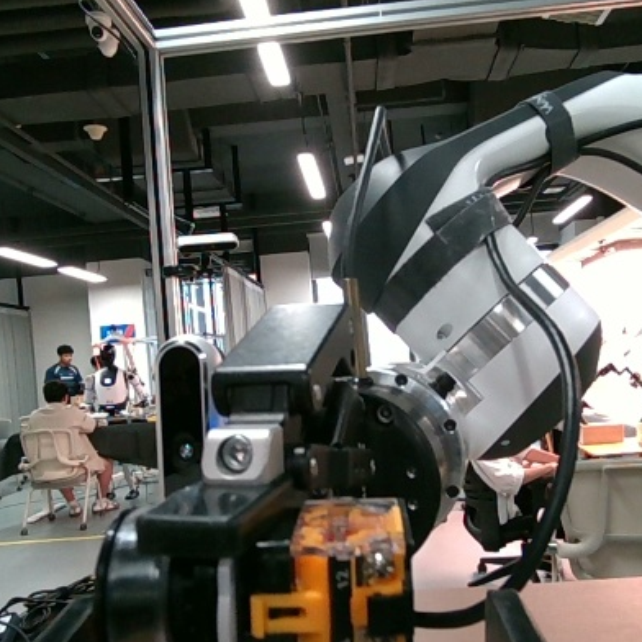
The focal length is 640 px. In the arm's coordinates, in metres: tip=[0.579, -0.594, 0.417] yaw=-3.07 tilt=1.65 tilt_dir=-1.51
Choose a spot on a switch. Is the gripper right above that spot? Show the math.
Switch: pixel (336, 603)
Where the gripper would land: (301, 604)
Offset right in the picture ≈ 0.010 m
Offset up in the picture ≈ -0.036 m
Picture right, in the arm's axes = (cos(yaw), sin(yaw)) = (cos(-3.07), sin(-3.07)) = (-0.997, -0.072)
Picture up, in the arm's axes = (-sin(yaw), cos(yaw)) = (0.072, -0.997)
Move = offset right × picture right + offset up × picture up = 0.010 × (-0.997, -0.072) + (-0.036) × (0.072, -0.997) = (-0.013, 0.035) m
Target = tip + move = (0.579, -0.594) + (-0.013, 0.035) = (0.566, -0.559) m
Length of the move = √((-0.013)² + 0.035²) = 0.037 m
Lined up (within 0.02 m)? 0.037 ≥ 0.02, so no
